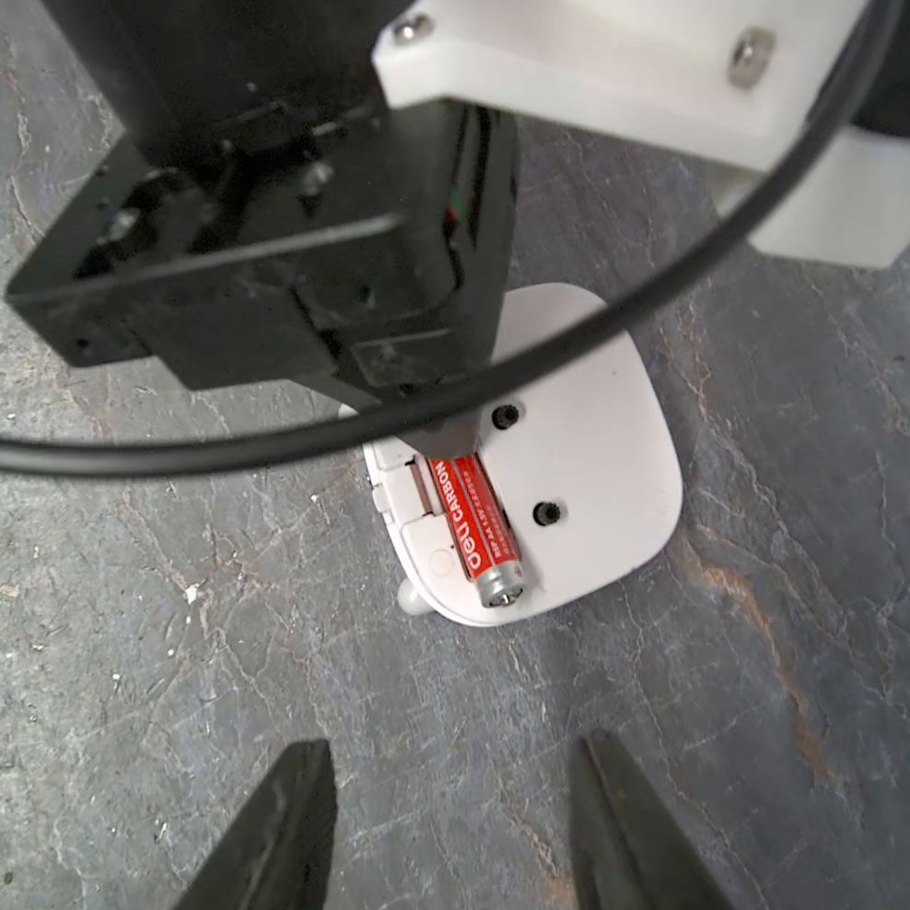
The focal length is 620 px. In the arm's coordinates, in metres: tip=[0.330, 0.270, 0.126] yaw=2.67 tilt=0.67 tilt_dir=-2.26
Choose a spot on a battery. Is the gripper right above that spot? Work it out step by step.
Battery: at (460, 482)
Spot straight below the gripper: (394, 667)
Offset right in the image ≈ 0.016 m
Offset up in the image ≈ 0.055 m
Image right, in the arm's axes = (cos(yaw), sin(yaw)) = (cos(2.67), sin(2.67)) = (-0.891, 0.454)
Image up, in the arm's axes = (-sin(yaw), cos(yaw)) = (-0.454, -0.891)
Move = offset right × image right + offset up × image up = 0.016 × (-0.891, 0.454) + 0.055 × (-0.454, -0.891) = (-0.039, -0.042) m
New position = tip + move = (0.330, 0.270) + (-0.039, -0.042) = (0.291, 0.228) m
Length of the move = √((-0.039)² + (-0.042)²) = 0.057 m
Lined up (within 0.02 m)? 0.057 ≥ 0.02, so no
